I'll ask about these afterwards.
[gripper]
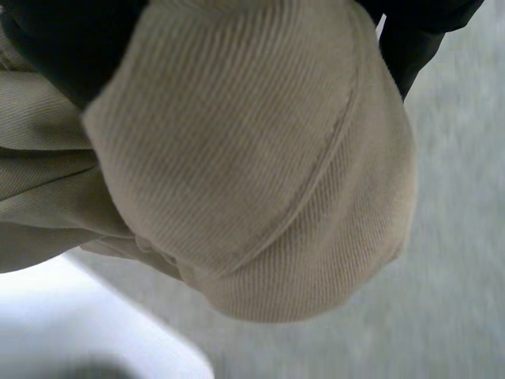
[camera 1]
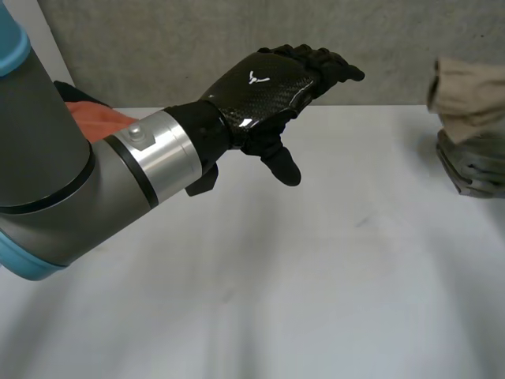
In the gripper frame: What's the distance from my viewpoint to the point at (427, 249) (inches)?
19.8 in
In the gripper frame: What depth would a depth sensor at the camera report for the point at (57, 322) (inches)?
13.4 in
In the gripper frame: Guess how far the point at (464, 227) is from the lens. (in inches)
19.9 in
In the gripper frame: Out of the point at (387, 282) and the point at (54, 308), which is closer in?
the point at (54, 308)
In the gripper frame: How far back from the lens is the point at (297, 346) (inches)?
19.5 in
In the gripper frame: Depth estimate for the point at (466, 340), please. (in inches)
19.8 in
